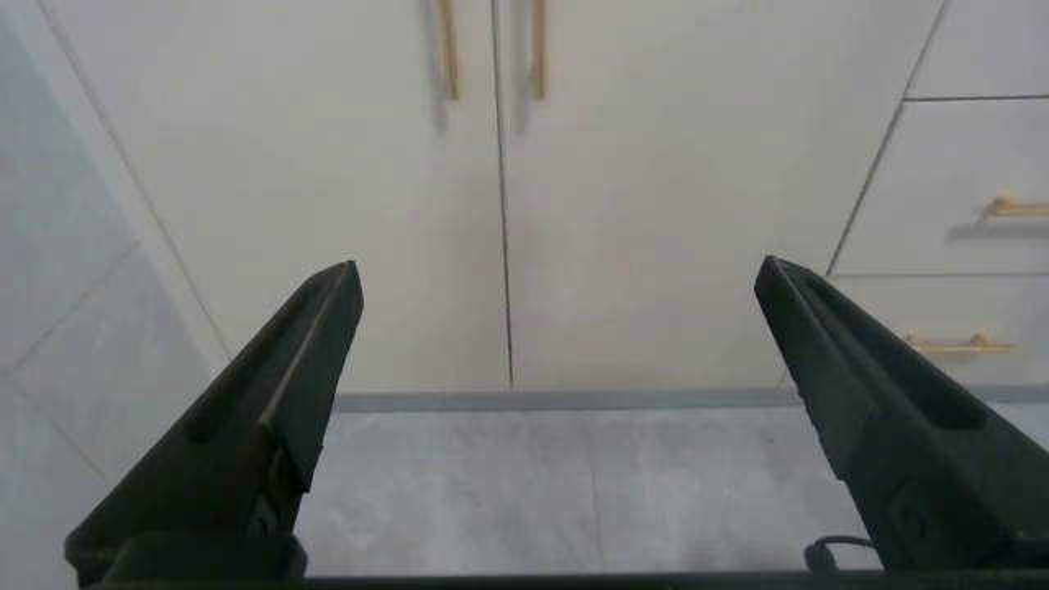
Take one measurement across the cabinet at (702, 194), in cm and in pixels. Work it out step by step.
Real size ≈ 39.5 cm
Edges: (507, 194), (858, 194)
Apparent size = 858 − 507 = 351 px
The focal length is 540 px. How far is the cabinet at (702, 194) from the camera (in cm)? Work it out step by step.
Depth = focal length × real size ÷ apparent size = 540 × 39.5 ÷ 351 = 60.8 cm
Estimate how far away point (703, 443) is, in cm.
85.6
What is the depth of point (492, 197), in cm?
59.6
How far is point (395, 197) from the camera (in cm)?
59.4
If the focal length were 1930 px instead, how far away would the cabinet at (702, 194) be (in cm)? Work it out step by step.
Depth = focal length × real size ÷ apparent size = 1930 × 39.5 ÷ 351 = 217.2 cm
